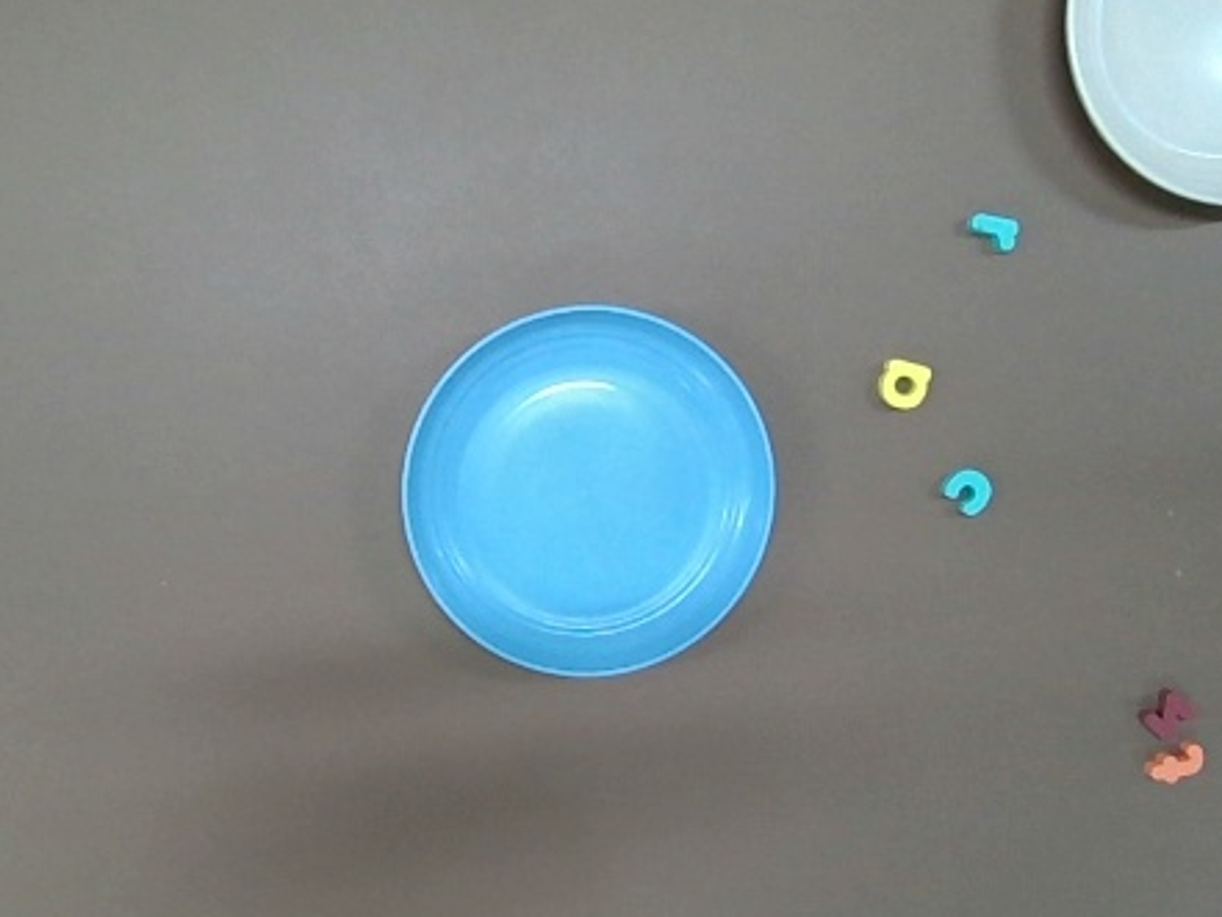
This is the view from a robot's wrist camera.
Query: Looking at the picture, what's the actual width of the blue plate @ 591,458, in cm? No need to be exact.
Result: About 20 cm, judging by the image.
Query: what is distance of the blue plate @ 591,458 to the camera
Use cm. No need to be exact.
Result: Roughly 58 cm.
